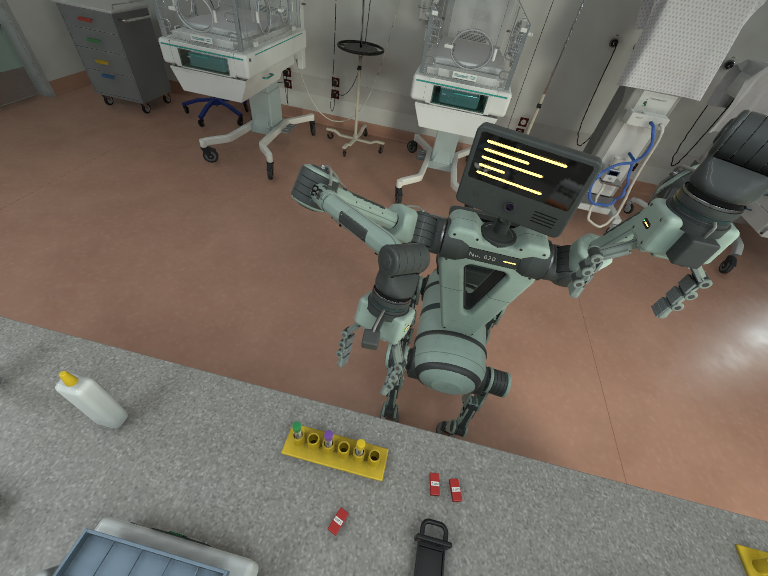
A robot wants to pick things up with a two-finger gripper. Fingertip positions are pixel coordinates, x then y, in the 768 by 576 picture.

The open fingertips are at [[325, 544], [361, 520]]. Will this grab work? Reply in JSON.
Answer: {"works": false, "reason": "slips"}

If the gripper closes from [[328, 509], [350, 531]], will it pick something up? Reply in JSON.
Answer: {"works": true}

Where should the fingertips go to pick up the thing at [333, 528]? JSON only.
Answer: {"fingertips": [[328, 513], [348, 529]]}

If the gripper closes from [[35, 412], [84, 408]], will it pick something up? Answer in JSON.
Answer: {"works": false, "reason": "misses"}

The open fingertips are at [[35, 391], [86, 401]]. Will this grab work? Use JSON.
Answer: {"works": false, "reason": "misses"}

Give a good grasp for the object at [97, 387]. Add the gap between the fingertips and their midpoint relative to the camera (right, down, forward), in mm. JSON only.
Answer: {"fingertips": [[60, 404], [87, 363]], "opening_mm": 71, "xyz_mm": [-501, 154, 551]}

